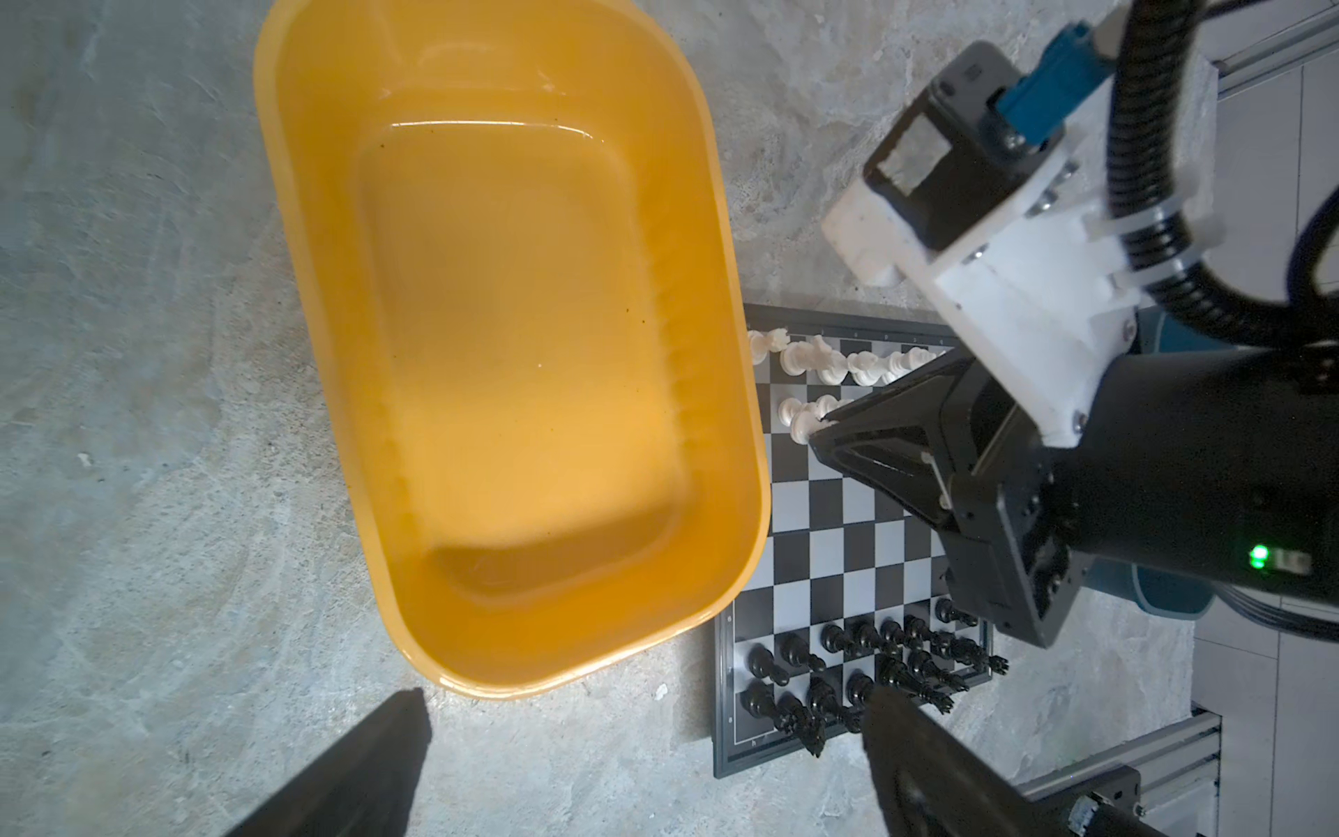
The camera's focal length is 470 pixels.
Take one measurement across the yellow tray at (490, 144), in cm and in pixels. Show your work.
True size ≈ 16.5 cm
Edges: (318, 366), (735, 273)
Size in pixels = √((735 − 318)² + (366 − 273)²) = 427 px
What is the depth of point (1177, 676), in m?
0.53
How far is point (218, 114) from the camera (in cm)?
18.9
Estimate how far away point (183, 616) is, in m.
0.19
